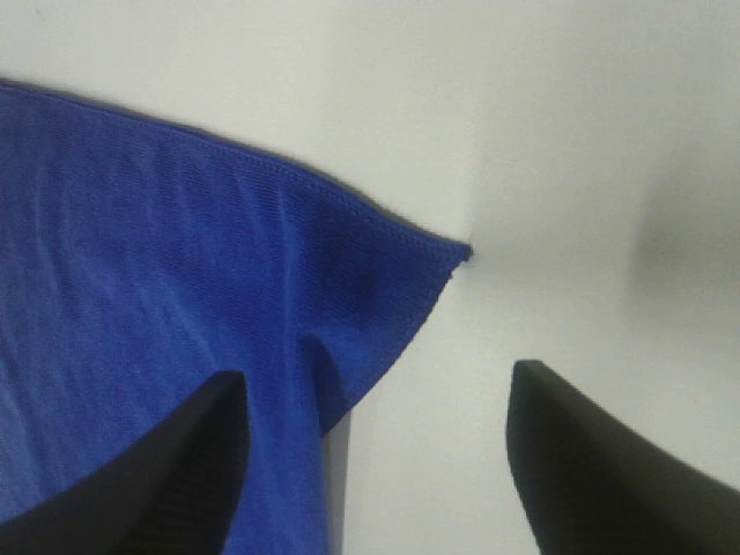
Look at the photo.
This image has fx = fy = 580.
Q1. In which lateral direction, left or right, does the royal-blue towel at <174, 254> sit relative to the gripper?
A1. Left.

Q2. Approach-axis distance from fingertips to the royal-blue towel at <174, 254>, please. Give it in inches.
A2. 4.6 inches.

